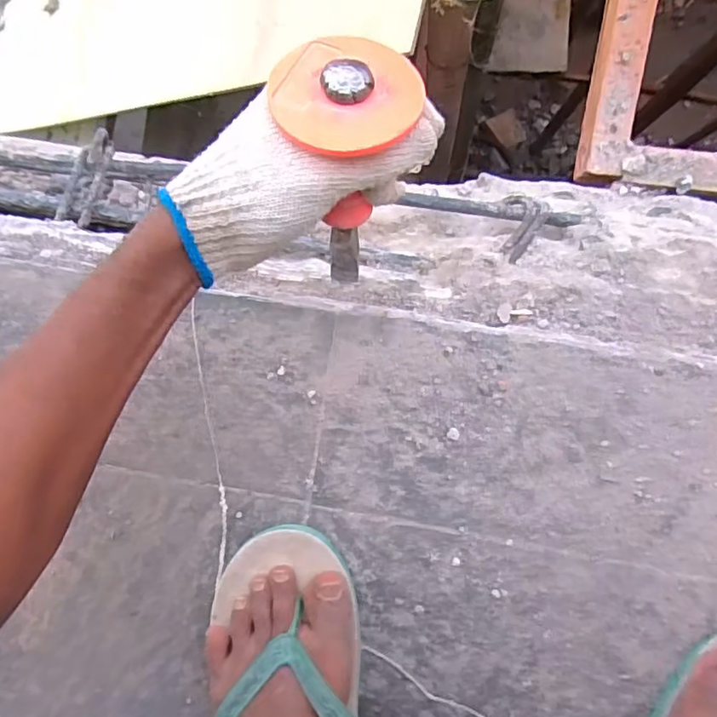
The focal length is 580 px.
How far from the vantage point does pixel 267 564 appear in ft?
1.42

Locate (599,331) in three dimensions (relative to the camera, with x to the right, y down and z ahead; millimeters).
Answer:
(174, -19, 421)

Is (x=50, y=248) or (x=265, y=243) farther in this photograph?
(x=50, y=248)

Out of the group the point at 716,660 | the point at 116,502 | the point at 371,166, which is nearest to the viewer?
the point at 371,166

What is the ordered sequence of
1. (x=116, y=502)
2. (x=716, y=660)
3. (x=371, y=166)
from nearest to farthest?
(x=371, y=166) < (x=716, y=660) < (x=116, y=502)

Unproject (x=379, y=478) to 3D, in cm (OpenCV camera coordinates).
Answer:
(1.6, 9.0, 43.5)

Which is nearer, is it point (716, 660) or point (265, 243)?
point (265, 243)

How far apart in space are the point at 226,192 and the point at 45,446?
0.502ft

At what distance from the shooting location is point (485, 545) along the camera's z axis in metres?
0.43

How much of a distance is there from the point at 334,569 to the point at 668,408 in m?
0.27

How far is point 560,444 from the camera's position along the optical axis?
42.0cm

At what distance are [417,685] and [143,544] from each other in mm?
236

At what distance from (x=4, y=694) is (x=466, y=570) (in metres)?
0.38

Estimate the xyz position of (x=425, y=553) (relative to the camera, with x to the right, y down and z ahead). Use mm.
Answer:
(50, 146, 435)

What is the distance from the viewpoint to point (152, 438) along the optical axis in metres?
0.45

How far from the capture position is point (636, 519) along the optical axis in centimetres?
41.7

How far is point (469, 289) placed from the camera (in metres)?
0.43

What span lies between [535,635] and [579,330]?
226 mm

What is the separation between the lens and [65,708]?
1.527ft

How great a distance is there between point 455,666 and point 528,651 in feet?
0.18

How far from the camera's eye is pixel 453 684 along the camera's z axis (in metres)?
0.44

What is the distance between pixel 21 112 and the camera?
1.31 meters

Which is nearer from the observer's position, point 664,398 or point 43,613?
point 664,398
